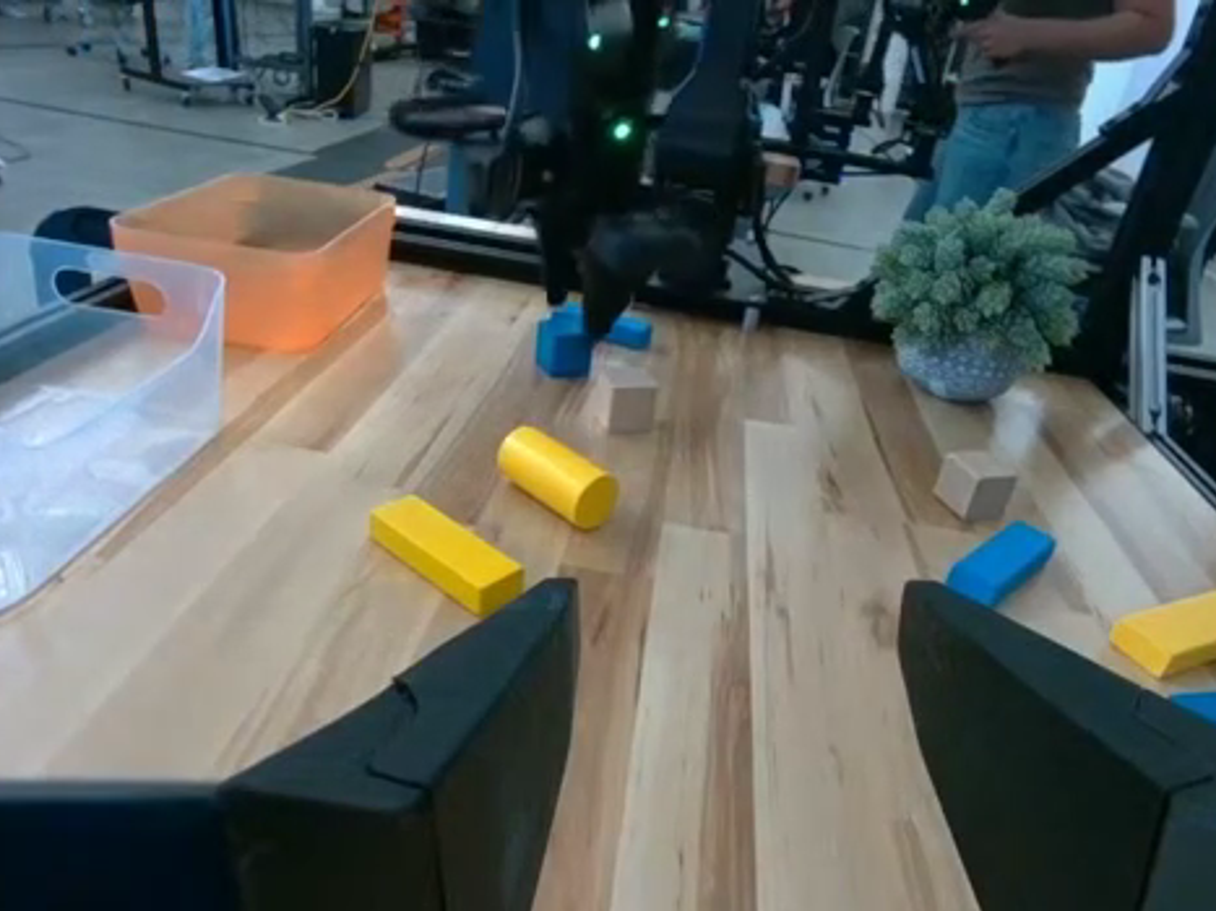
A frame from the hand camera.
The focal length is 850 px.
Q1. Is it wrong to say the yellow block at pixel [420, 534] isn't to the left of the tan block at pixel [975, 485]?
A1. Yes

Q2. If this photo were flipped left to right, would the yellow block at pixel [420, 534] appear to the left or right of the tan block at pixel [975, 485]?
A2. Right

